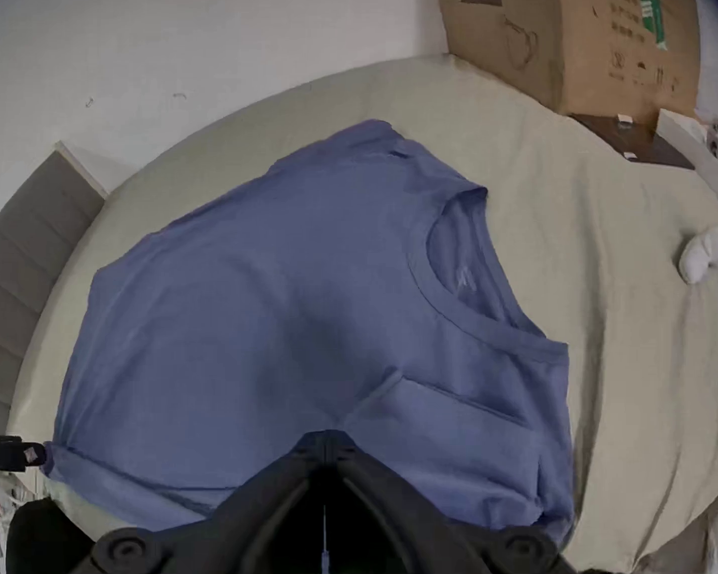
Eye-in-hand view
> From the camera's point of view, which is nearer: the spot at pixel (471, 403) or the spot at pixel (364, 356)?
The spot at pixel (471, 403)
> Identify the one closer to the camera: the spot at pixel (395, 311) or the spot at pixel (401, 406).
The spot at pixel (401, 406)
> Looking at this photo, what's the depth of the spot at pixel (135, 283)?
~37.4 cm
> How far into the scene is the spot at pixel (546, 249), counting from the camera?
~23.6 cm
> Report the depth value at the spot at pixel (424, 183).
~32.3 cm
